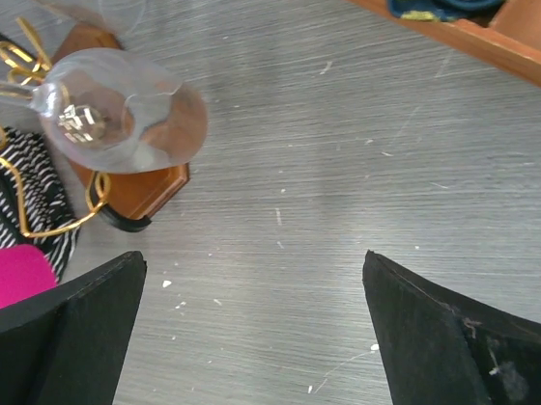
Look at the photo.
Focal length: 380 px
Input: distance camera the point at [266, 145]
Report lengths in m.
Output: The camera is 0.354 metres from the point at [266, 145].
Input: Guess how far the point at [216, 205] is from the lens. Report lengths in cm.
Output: About 37.9 centimetres from the camera.
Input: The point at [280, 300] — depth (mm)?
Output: Close to 364 millimetres.
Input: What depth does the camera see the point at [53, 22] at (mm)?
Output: Maybe 432 millimetres.
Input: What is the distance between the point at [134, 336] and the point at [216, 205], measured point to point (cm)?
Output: That's roughly 19.6 centimetres.
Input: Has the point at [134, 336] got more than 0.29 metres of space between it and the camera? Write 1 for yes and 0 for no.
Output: 1
